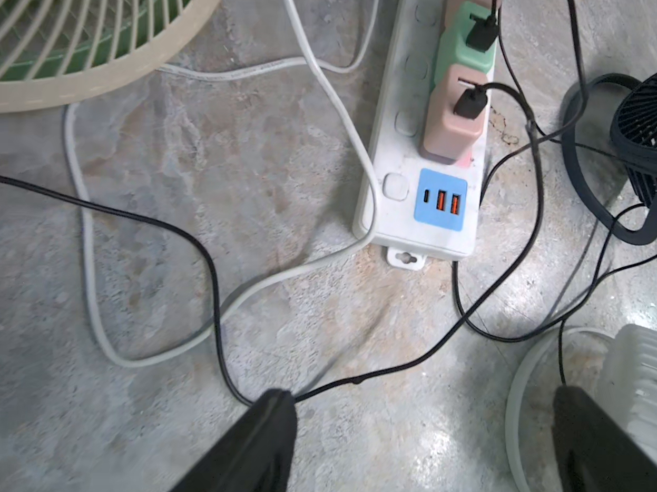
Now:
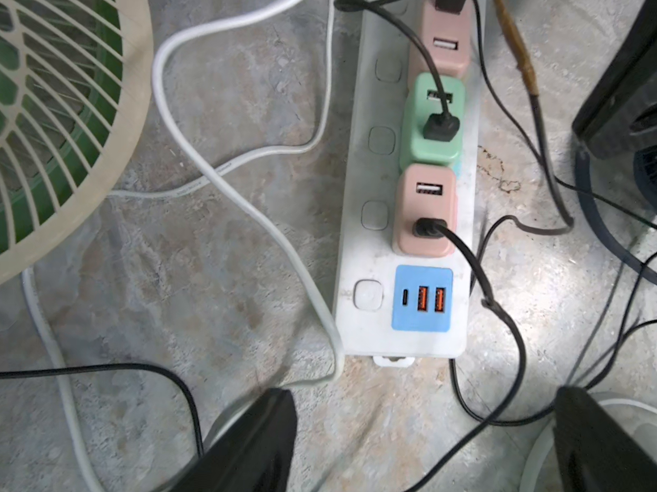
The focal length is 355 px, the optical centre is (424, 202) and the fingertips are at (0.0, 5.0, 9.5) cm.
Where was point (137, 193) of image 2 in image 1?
[190, 71]
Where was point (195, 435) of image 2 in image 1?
[212, 302]
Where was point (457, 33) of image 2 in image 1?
out of view
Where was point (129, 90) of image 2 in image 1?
out of view
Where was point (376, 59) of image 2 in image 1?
[417, 3]
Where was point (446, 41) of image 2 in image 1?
out of view
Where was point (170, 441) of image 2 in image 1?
[184, 305]
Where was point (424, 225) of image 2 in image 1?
[470, 93]
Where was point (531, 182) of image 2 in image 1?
[526, 140]
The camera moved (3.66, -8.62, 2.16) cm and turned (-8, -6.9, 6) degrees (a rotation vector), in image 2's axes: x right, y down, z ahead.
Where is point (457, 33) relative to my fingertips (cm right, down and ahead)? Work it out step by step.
Match in image 1: out of view, so can't triangulate
Depth by eye: about 17.3 cm
Right of the camera: about 1.6 cm
Down from the camera: about -7.7 cm
From the fingertips = (right, down, depth) - fingertips = (1.6, -7.7, 17.3) - (0.0, 5.0, 9.5) = (1.6, -12.7, 7.8) cm
Between the fingers? no
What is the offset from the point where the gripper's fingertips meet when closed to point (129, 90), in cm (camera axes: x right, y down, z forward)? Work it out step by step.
Match in image 1: out of view, so can't triangulate
Depth by eye: about 17.0 cm
Right of the camera: about -14.1 cm
Down from the camera: about -5.1 cm
From the fingertips = (right, down, depth) - fingertips = (-14.1, -5.1, 17.0) - (0.0, 5.0, 9.5) = (-14.1, -10.1, 7.5) cm
Between the fingers? no
